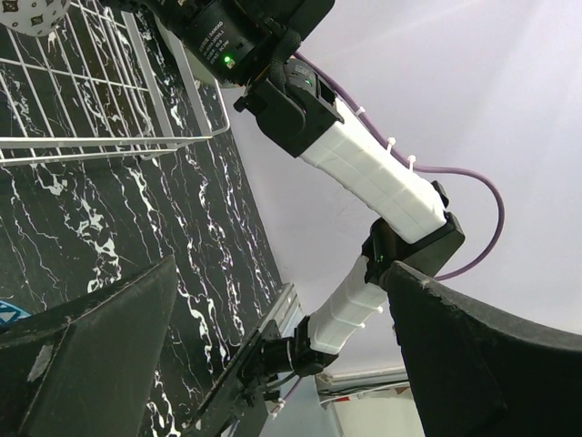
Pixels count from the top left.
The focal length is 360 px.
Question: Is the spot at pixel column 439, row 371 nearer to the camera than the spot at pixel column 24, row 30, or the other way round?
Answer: spot at pixel column 439, row 371

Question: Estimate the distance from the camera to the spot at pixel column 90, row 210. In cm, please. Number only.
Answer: 38.8

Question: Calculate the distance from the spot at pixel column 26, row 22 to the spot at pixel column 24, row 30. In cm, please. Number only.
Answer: 1.0

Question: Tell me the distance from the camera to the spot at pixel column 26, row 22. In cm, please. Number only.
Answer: 29.9

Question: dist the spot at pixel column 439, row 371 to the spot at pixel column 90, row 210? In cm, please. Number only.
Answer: 39.1

